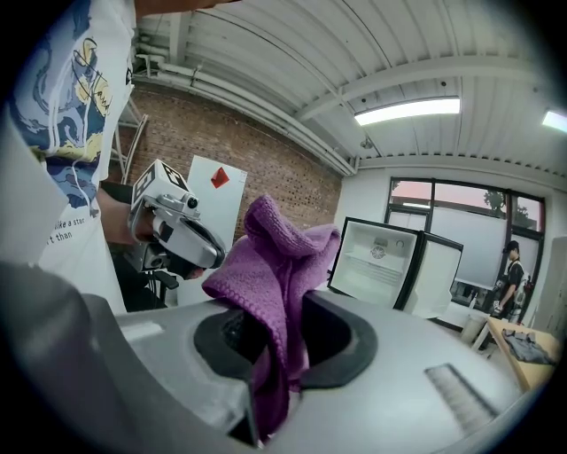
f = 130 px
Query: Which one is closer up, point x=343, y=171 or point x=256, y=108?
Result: point x=256, y=108
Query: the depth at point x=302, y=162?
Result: 213 cm
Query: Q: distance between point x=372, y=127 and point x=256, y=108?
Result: 159 cm
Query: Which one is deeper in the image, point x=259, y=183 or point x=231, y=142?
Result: point x=259, y=183
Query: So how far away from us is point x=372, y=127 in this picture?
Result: 147 cm
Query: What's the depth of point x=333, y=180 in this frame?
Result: 271 cm
